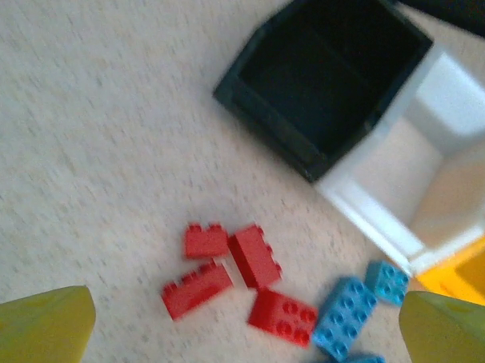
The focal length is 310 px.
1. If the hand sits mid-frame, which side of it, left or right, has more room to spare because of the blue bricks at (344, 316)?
Left.
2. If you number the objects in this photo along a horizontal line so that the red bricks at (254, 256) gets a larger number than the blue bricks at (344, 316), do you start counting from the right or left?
Right.
